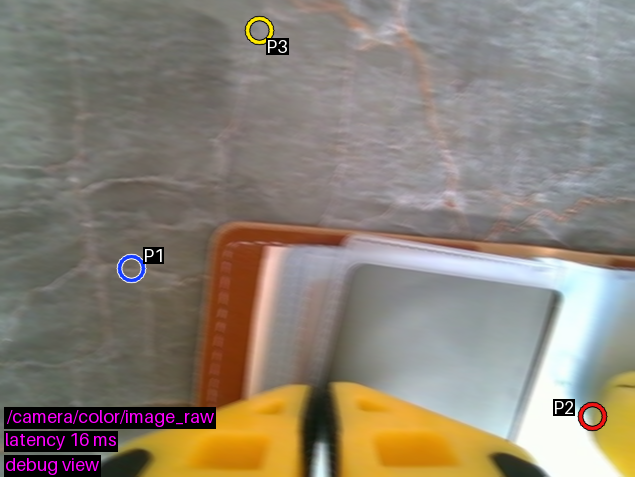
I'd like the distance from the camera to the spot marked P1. 8.0 centimeters, roughly.
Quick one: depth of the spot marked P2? Roughly 11.4 centimeters from the viewpoint.
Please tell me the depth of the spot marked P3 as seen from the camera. Depth: 7.5 centimeters.
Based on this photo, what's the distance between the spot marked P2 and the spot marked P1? About 11.5 centimeters, straight-line.
